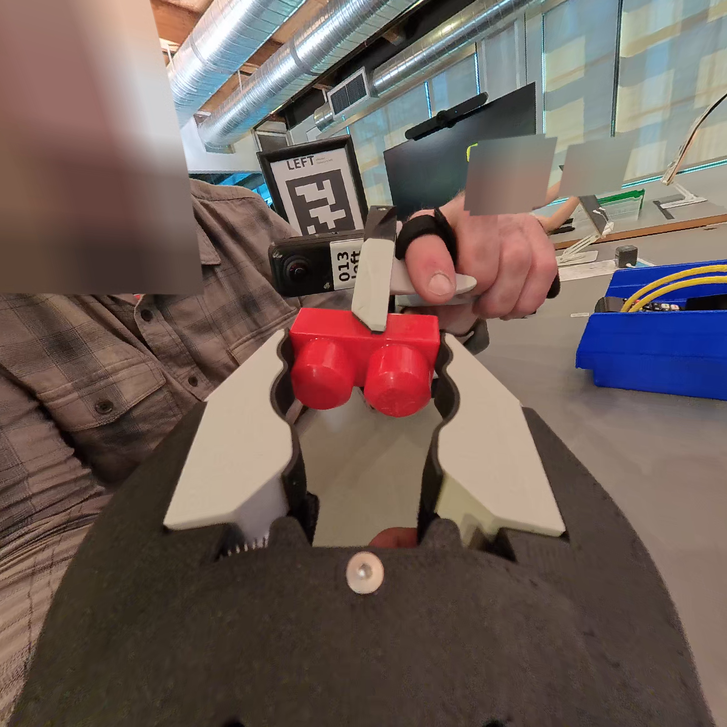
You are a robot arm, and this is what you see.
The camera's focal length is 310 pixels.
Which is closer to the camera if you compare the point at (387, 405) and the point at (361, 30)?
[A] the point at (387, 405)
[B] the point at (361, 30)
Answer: A
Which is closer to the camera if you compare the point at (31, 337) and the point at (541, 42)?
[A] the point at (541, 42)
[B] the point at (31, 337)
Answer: B
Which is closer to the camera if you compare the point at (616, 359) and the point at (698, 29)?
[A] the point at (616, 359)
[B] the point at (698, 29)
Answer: A
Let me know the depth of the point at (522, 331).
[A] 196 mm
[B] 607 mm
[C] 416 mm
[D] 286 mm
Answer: B
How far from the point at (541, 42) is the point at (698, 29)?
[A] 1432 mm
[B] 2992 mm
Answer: A
